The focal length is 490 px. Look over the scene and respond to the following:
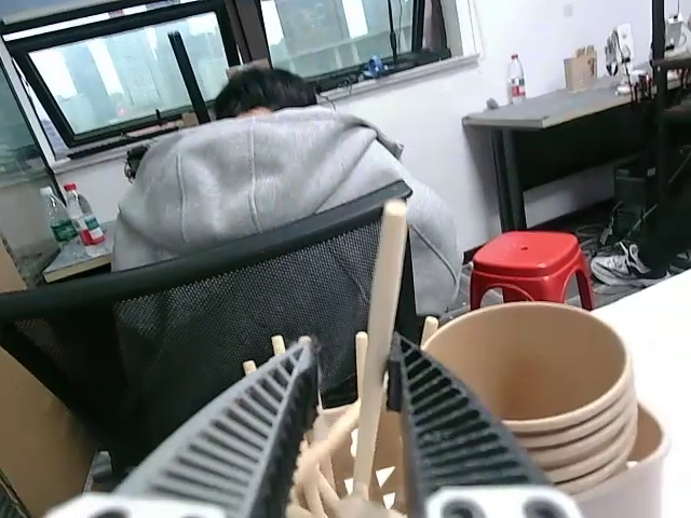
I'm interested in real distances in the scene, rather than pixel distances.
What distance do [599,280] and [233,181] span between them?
1181mm

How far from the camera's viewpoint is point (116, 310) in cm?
44.4

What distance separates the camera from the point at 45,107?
1383 millimetres

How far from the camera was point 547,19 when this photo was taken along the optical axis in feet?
5.085

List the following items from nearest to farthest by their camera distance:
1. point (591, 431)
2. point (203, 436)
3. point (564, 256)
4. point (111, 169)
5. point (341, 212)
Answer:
point (203, 436), point (591, 431), point (341, 212), point (564, 256), point (111, 169)

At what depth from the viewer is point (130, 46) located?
1405 mm

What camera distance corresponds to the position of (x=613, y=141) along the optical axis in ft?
5.083

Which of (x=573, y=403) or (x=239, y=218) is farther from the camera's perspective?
(x=239, y=218)

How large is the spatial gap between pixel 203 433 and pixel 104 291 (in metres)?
0.380

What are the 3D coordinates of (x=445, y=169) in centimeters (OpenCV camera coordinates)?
(35.0, -26.5, 155.9)

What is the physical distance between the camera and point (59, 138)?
1406 millimetres

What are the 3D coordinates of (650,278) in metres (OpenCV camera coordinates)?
(0.843, 0.068, 1.317)

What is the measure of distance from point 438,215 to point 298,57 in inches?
43.00

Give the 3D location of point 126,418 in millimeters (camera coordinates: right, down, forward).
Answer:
(-221, 175, 524)

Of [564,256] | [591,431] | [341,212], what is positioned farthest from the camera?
[564,256]

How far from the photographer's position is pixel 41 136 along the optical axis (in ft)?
4.327

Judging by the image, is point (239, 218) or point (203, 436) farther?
point (239, 218)

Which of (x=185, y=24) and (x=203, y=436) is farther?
(x=185, y=24)

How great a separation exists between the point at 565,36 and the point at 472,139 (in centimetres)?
44.8

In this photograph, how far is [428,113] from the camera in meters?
1.509

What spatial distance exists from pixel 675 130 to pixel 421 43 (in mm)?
775

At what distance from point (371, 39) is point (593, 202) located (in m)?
0.888

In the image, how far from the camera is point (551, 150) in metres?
1.499
